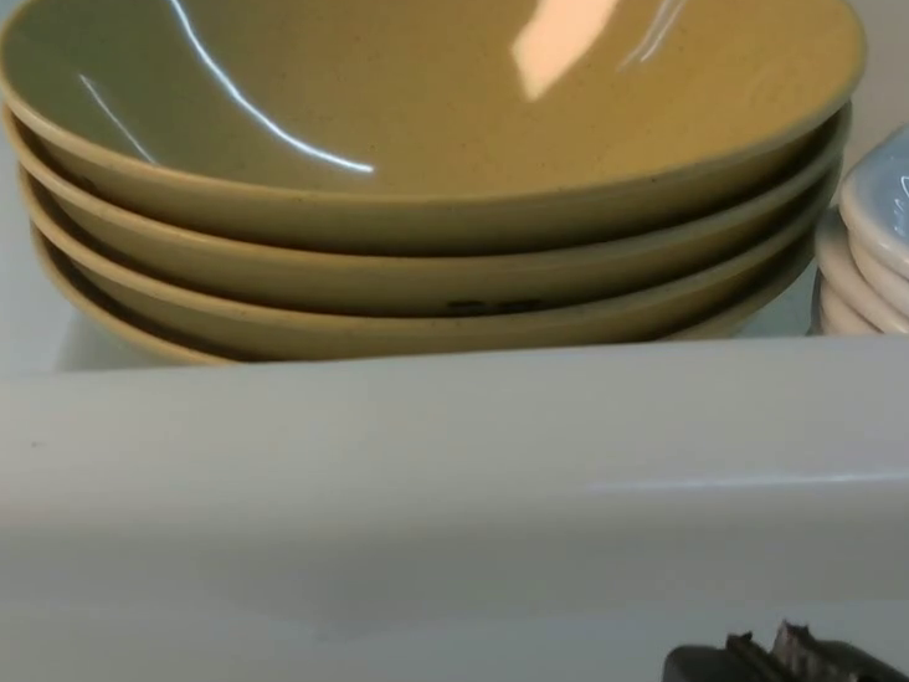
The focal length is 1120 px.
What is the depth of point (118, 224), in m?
0.245
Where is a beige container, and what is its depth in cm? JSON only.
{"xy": [353, 118], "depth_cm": 35.6}
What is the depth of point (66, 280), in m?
0.273
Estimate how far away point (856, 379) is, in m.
0.141
